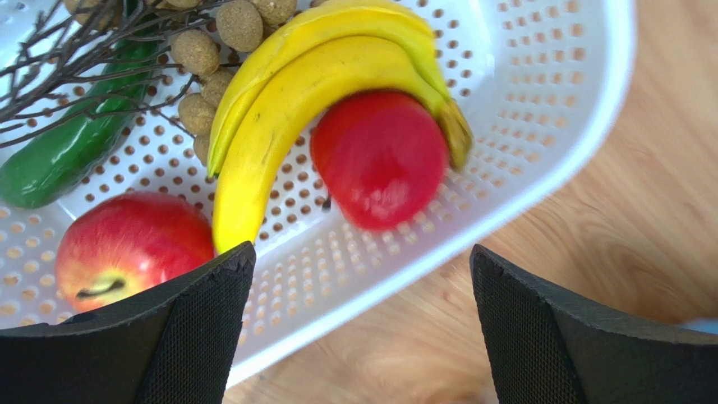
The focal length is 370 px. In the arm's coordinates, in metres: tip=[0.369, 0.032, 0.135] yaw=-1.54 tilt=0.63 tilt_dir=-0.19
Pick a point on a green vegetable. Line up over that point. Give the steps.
Green vegetable: pixel (59, 160)
Spot straight below the gripper: (348, 216)
Error right in the picture: about -0.162 m
Error up in the picture: about 0.027 m
Picture right, in the arm's axes = (cos(yaw), sin(yaw)) = (cos(-1.54), sin(-1.54)) = (0.031, -1.000)
Picture up, in the arm's axes = (-sin(yaw), cos(yaw)) = (1.000, 0.031)
Move = error right * picture right + error up * picture up = -0.162 * (0.031, -1.000) + 0.027 * (1.000, 0.031) = (0.022, 0.163) m
Target = tip + move = (0.369, 0.032) + (0.022, 0.163) = (0.391, 0.195) m
Distance to move = sqrt(0.022^2 + 0.163^2) = 0.164 m
Already lined up (within 0.02 m)? 0.164 >= 0.02, so no
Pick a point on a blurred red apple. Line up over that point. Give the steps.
Blurred red apple: pixel (379, 160)
Spot straight below the gripper: (348, 216)
Error right in the picture: about 0.015 m
Error up in the picture: about 0.031 m
Picture right, in the arm's axes = (cos(yaw), sin(yaw)) = (cos(-1.54), sin(-1.54)) = (0.031, -1.000)
Picture up, in the arm's axes = (-sin(yaw), cos(yaw)) = (1.000, 0.031)
Move = error right * picture right + error up * picture up = 0.015 * (0.031, -1.000) + 0.031 * (1.000, 0.031) = (0.031, -0.014) m
Target = tip + move = (0.369, 0.032) + (0.031, -0.014) = (0.400, 0.018) m
Distance to move = sqrt(0.031^2 + (-0.014)^2) = 0.034 m
Already lined up (within 0.02 m)? 0.034 >= 0.02, so no
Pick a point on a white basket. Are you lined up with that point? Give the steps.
White basket: pixel (548, 160)
Spot straight below the gripper: (348, 216)
Error right in the picture: about 0.108 m
Error up in the picture: about 0.030 m
Picture right, in the arm's axes = (cos(yaw), sin(yaw)) = (cos(-1.54), sin(-1.54)) = (0.031, -1.000)
Picture up, in the arm's axes = (-sin(yaw), cos(yaw)) = (1.000, 0.031)
Move = error right * picture right + error up * picture up = 0.108 * (0.031, -1.000) + 0.030 * (1.000, 0.031) = (0.033, -0.107) m
Target = tip + move = (0.369, 0.032) + (0.033, -0.107) = (0.402, -0.075) m
Distance to move = sqrt(0.033^2 + (-0.107)^2) = 0.112 m
Lined up (within 0.02 m)? 0.112 >= 0.02, so no
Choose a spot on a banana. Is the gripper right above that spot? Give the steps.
Banana: pixel (278, 126)
Spot straight below the gripper: (348, 216)
Error right in the picture: about -0.035 m
Error up in the picture: about 0.047 m
Picture right, in the arm's axes = (cos(yaw), sin(yaw)) = (cos(-1.54), sin(-1.54)) = (0.031, -1.000)
Picture up, in the arm's axes = (-sin(yaw), cos(yaw)) = (1.000, 0.031)
Move = error right * picture right + error up * picture up = -0.035 * (0.031, -1.000) + 0.047 * (1.000, 0.031) = (0.046, 0.036) m
Target = tip + move = (0.369, 0.032) + (0.046, 0.036) = (0.415, 0.068) m
Distance to move = sqrt(0.046^2 + 0.036^2) = 0.058 m
Lined up (within 0.02 m)? 0.058 >= 0.02, so no
